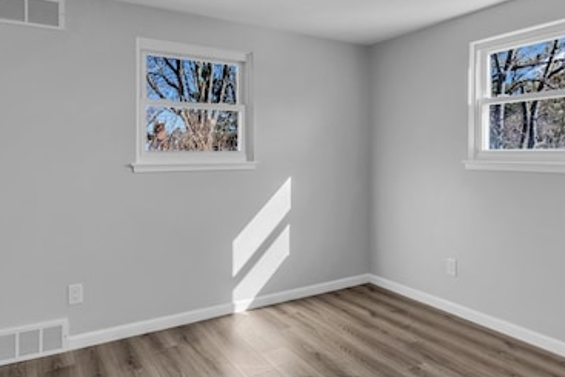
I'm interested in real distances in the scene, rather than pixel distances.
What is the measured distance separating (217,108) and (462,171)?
2.05 metres

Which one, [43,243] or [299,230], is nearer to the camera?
[43,243]

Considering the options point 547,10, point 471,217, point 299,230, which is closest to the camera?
point 547,10

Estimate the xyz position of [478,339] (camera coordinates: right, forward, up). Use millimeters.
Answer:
(1393, 3108, -1060)

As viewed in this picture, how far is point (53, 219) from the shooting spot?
2988mm

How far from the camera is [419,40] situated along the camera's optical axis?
3.72 m

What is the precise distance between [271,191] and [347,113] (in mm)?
1123

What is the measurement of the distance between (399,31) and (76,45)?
2.62m

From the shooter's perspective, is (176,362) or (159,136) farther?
(159,136)

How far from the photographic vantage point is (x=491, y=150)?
10.8 ft

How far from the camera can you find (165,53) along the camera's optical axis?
334 cm

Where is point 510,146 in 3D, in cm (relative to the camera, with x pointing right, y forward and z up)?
(171, 318, 32)

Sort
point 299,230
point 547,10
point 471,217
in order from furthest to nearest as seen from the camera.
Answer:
point 299,230, point 471,217, point 547,10

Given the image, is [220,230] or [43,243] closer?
[43,243]

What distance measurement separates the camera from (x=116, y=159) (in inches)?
124

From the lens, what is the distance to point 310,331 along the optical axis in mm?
3317

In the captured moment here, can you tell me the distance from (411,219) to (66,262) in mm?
2770

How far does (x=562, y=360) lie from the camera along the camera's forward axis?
9.07 ft

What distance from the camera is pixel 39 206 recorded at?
116 inches

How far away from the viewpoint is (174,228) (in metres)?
3.40

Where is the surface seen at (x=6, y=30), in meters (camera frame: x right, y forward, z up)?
(-1.72, 2.76, 1.00)

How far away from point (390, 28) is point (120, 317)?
3.15m

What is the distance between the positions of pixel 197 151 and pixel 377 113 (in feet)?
5.98
